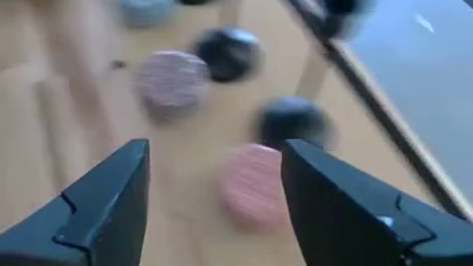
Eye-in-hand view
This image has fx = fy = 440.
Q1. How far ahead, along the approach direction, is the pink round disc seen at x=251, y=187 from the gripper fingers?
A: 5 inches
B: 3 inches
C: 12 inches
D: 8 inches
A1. C

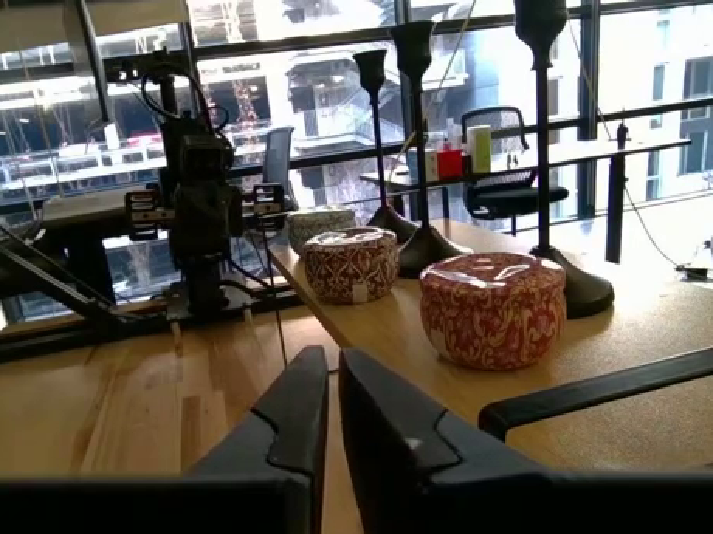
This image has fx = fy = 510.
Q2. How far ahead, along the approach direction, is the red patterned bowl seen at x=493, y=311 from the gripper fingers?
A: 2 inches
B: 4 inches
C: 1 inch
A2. B

